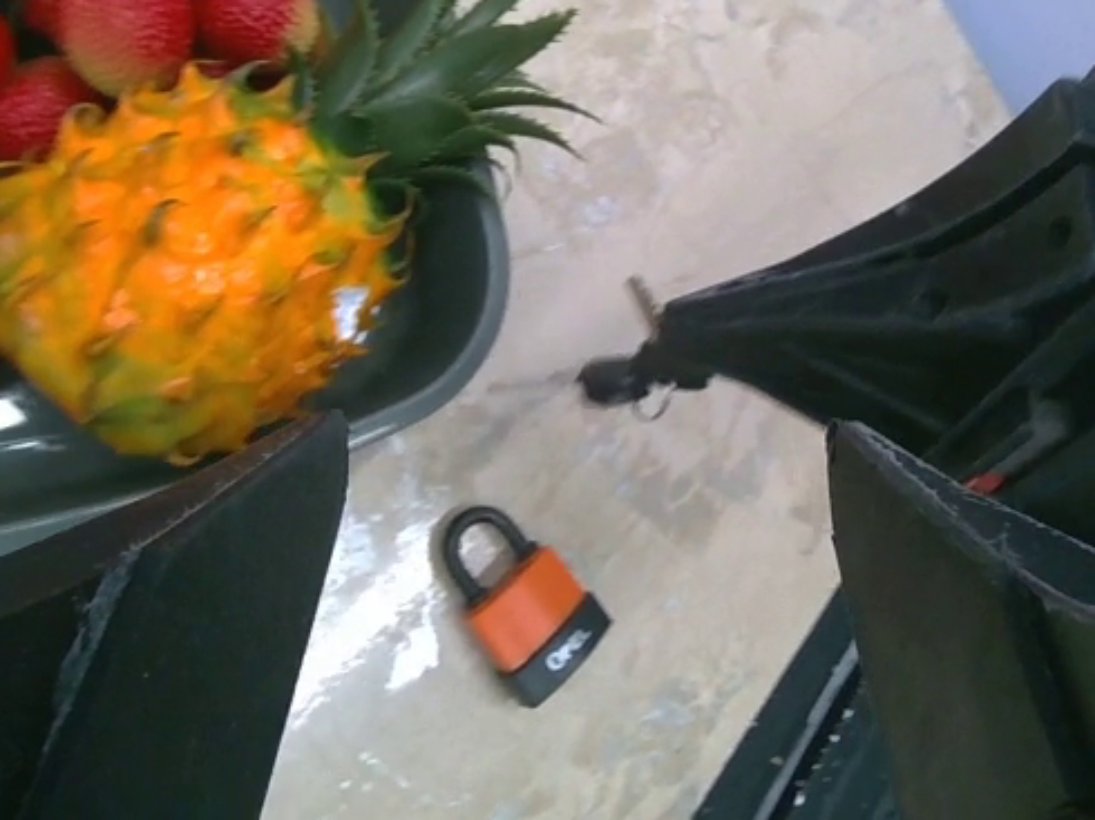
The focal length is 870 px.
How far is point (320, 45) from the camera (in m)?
0.285
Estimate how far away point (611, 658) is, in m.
0.363
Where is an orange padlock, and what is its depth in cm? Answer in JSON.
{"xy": [528, 608], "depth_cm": 32.5}
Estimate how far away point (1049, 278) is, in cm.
17.0
